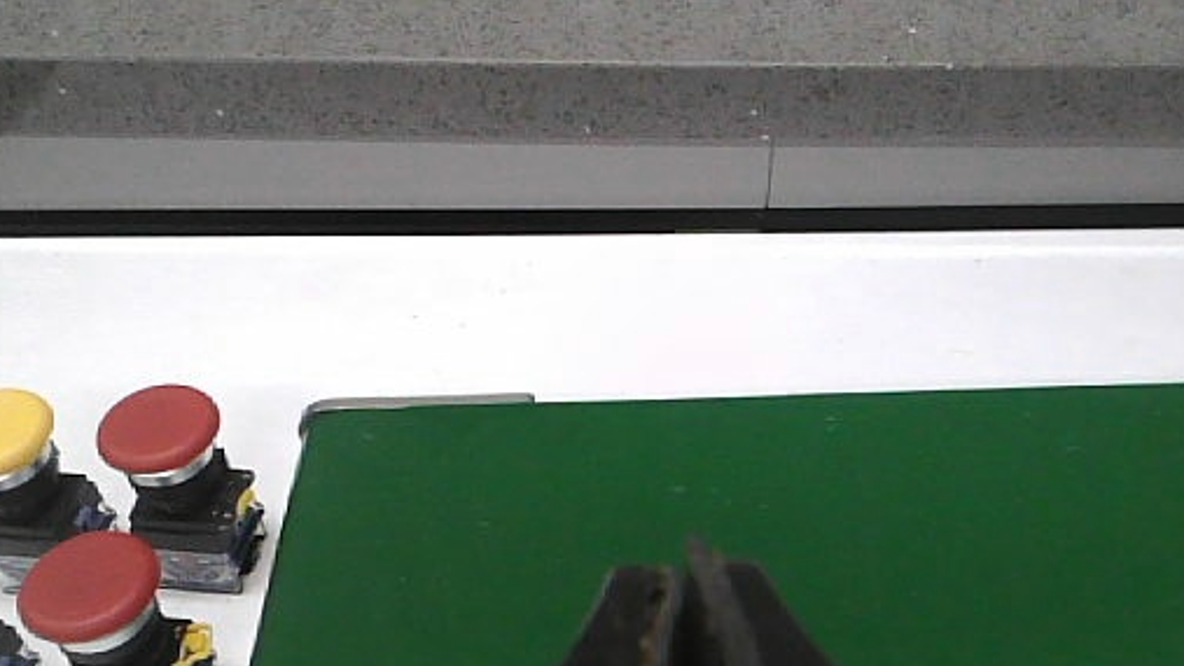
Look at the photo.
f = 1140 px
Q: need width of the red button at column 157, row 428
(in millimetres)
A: It measures about 37mm.
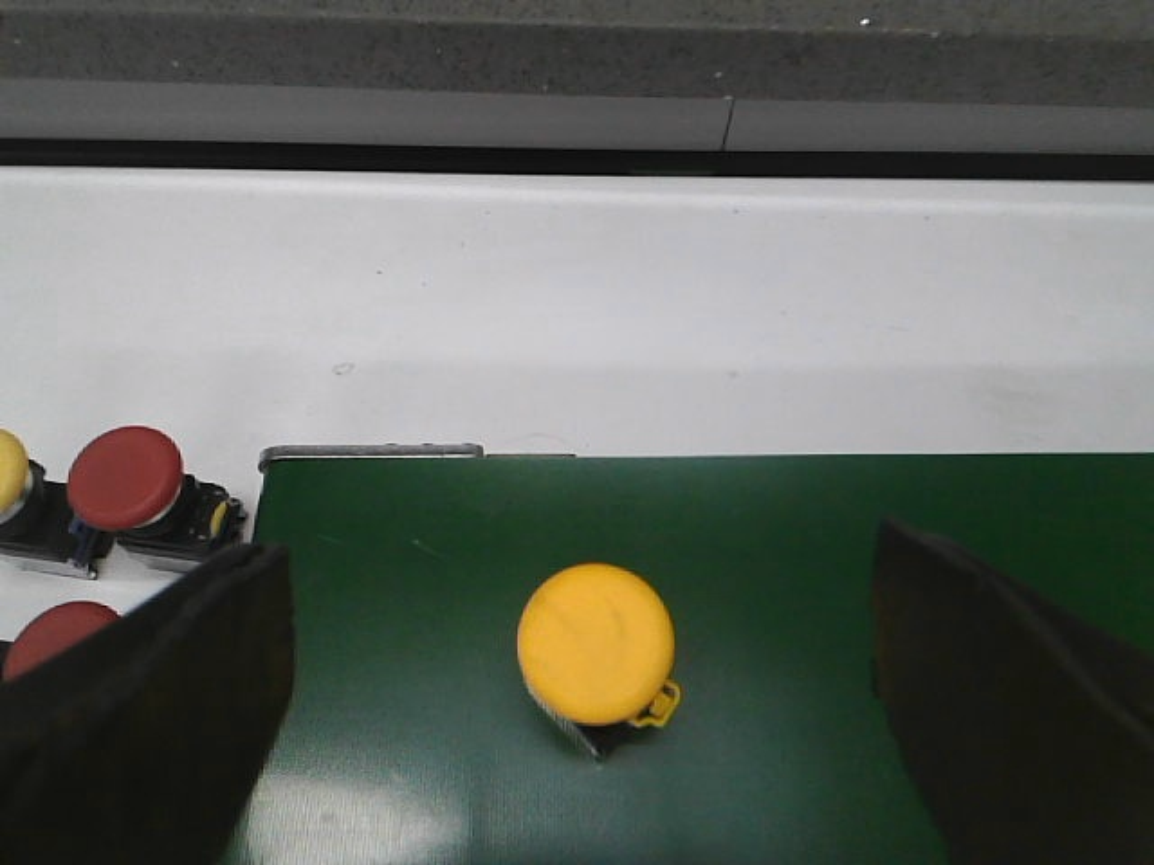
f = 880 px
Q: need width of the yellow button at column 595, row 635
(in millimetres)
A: It measures about 42mm.
